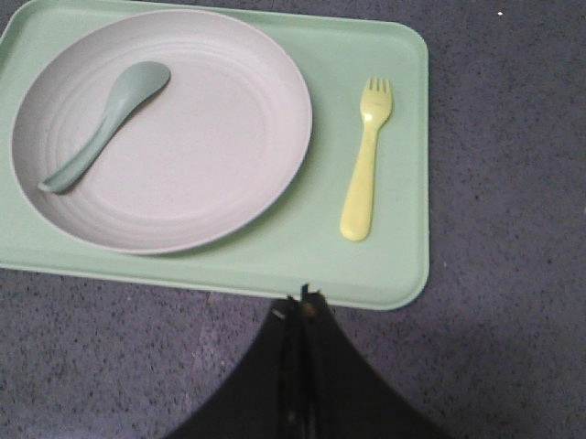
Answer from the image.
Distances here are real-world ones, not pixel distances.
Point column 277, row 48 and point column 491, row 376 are 287 millimetres apart.
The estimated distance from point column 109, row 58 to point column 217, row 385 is 284 millimetres.
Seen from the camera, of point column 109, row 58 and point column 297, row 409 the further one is point column 109, row 58.
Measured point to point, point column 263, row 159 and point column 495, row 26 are 260 millimetres apart.
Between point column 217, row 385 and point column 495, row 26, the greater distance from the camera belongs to point column 495, row 26.
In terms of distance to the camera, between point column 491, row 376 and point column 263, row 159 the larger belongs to point column 263, row 159.
